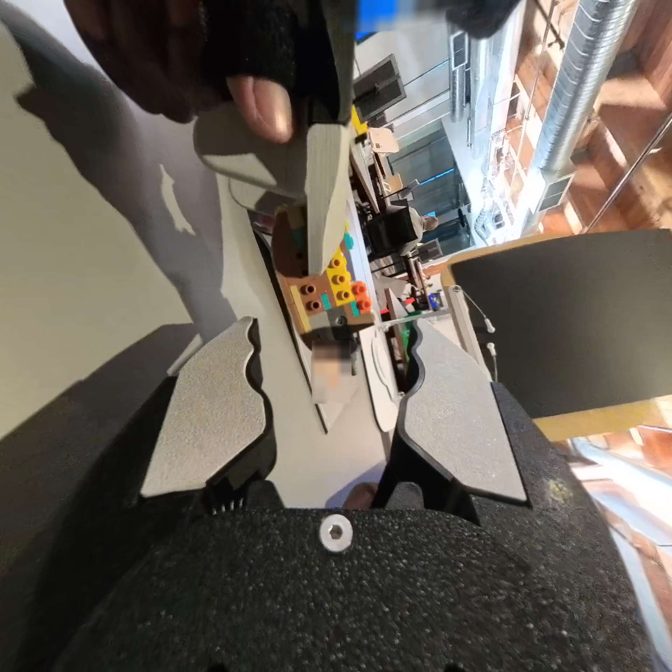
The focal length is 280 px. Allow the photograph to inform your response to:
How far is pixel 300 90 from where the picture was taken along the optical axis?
10.0cm

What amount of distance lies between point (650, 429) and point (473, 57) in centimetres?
633.0

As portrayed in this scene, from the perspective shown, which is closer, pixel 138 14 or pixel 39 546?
pixel 39 546

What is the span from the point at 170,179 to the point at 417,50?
705.8 cm

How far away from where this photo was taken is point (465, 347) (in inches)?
18.96

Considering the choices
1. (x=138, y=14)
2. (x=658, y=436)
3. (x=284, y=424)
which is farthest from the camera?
(x=658, y=436)

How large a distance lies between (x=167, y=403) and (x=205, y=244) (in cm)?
13.5

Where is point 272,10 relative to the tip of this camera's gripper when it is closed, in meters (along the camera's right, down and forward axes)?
(-0.019, -0.091, -0.059)

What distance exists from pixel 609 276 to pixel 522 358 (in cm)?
22.0

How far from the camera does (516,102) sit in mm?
4489

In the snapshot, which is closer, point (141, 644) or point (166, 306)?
point (141, 644)

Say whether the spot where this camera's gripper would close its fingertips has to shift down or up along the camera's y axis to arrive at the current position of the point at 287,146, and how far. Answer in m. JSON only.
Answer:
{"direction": "up", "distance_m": 0.065}

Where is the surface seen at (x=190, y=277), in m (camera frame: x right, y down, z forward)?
(-0.084, -0.034, 0.163)

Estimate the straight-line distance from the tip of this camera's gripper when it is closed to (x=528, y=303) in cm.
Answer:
47.3

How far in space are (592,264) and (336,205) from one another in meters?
0.59

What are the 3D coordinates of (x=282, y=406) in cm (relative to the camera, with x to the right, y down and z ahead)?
(-4.0, 5.3, 21.1)

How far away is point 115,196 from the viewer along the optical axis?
0.442 ft

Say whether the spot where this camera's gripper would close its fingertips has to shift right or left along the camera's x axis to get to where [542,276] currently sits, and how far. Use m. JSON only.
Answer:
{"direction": "right", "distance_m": 0.360}

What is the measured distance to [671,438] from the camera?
3581 mm

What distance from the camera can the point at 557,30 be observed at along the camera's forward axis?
3.34 meters

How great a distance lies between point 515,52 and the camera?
3.89 metres

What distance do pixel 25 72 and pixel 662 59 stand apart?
472.5 centimetres

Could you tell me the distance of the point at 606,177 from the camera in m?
3.69

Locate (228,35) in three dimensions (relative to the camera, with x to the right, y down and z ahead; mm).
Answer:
(-33, -93, 87)

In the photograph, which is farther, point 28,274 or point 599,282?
point 599,282

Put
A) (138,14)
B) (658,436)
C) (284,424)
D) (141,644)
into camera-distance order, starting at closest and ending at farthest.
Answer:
(141,644)
(138,14)
(284,424)
(658,436)

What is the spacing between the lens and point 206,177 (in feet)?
0.66
